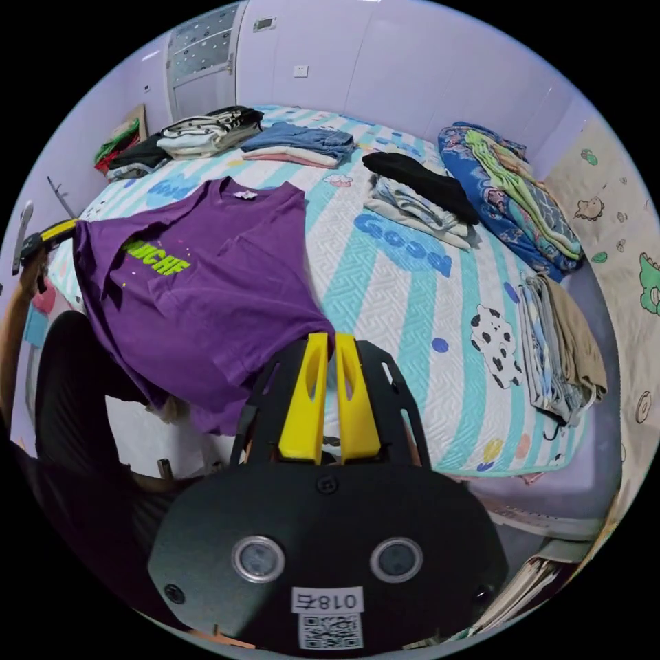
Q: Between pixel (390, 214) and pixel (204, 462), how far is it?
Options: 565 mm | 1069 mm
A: 1069 mm
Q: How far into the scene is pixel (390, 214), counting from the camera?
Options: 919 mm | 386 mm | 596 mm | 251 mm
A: 386 mm
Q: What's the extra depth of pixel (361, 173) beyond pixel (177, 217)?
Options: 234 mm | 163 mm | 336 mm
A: 163 mm
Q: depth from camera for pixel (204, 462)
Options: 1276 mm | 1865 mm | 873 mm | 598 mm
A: 598 mm
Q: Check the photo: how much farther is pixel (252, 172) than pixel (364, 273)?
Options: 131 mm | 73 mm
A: 73 mm
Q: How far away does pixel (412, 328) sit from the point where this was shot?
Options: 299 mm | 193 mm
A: 299 mm
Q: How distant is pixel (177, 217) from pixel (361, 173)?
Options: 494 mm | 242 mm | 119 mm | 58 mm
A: 494 mm
